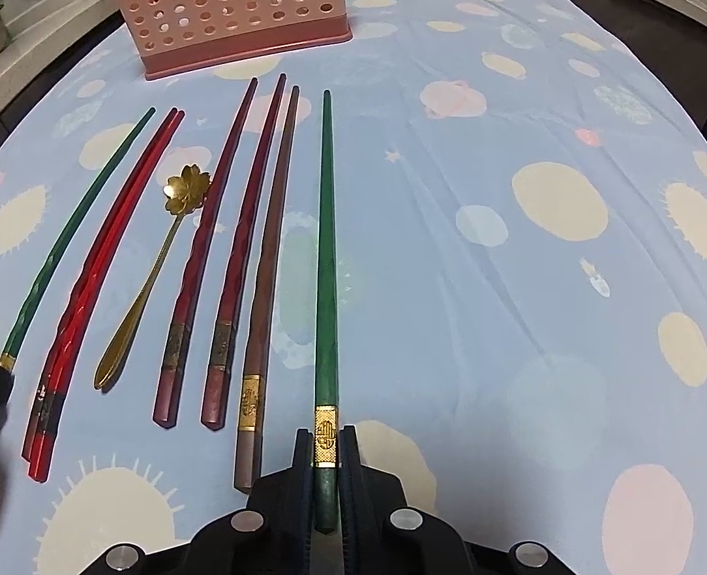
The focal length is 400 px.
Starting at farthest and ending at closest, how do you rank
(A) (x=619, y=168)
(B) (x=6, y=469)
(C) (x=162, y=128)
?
(C) (x=162, y=128)
(A) (x=619, y=168)
(B) (x=6, y=469)

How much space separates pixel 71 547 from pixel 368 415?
12.6cm

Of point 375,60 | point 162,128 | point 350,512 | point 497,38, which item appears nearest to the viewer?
point 350,512

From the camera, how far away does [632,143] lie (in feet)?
0.693

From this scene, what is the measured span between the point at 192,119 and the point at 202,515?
9.25 inches

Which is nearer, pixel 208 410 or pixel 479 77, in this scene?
pixel 208 410

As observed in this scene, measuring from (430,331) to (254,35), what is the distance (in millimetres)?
282

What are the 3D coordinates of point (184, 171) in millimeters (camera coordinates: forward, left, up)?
(191, 86, 63)

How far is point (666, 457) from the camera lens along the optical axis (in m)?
0.109

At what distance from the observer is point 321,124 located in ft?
0.715

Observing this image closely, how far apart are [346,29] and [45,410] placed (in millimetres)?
340

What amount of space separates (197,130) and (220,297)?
0.441 feet

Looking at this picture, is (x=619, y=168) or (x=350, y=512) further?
(x=619, y=168)

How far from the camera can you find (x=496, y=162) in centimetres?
19.4

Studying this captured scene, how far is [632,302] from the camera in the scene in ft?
0.479

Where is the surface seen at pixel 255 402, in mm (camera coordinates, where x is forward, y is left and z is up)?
(128, 33, -38)

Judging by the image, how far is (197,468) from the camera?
0.391 ft

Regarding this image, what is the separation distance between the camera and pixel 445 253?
16.3 cm

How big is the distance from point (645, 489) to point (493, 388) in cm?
7.3

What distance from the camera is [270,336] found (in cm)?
14.6

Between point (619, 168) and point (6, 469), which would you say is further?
point (619, 168)

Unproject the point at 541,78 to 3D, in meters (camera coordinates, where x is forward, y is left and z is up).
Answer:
(0.251, -0.141, 0.161)

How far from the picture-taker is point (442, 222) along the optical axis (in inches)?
6.78
